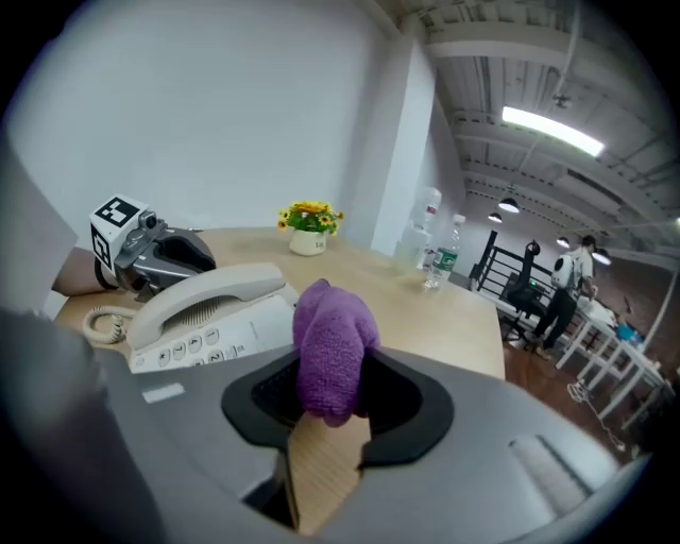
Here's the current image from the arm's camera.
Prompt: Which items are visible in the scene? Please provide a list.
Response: Telephone, potted flowers, plastic bottles, purple cloth, grippers, table

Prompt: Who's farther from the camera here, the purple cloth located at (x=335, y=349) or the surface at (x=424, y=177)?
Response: The surface at (x=424, y=177).

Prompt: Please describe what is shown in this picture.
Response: A gripper holds a purple cloth above a wooden table bearing a telephone, a pot of yellow flowers and plastic bottles, while a person stands in the background of a large room.

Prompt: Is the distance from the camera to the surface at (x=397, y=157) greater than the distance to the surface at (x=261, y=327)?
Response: Yes.

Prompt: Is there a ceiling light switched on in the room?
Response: Yes, a ceiling light is switched on.

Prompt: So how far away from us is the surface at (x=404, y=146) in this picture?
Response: About 36.2in.

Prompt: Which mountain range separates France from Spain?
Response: The Pyrenees

